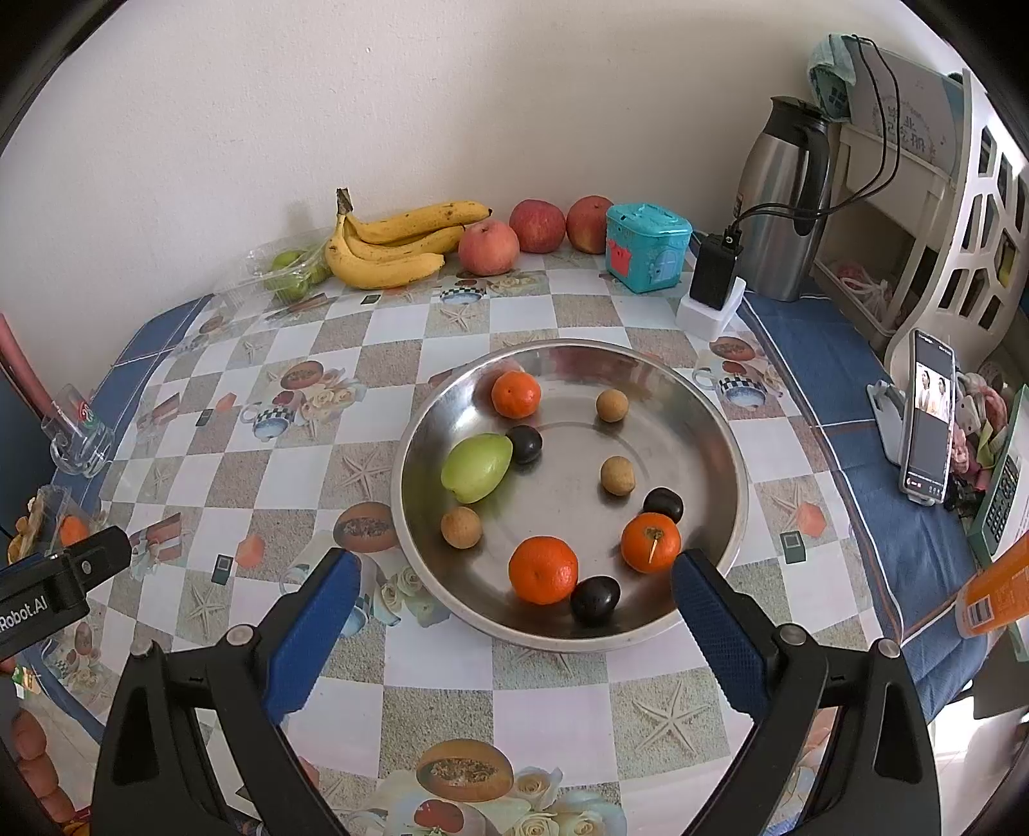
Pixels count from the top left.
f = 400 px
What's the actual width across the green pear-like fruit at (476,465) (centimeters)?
About 5.1 cm across.
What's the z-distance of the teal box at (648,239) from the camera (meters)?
0.350 m from the camera.
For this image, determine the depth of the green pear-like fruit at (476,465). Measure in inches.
It's 9.8 in away.
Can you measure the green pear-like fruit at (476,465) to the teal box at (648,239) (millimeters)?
My estimate is 294 mm.
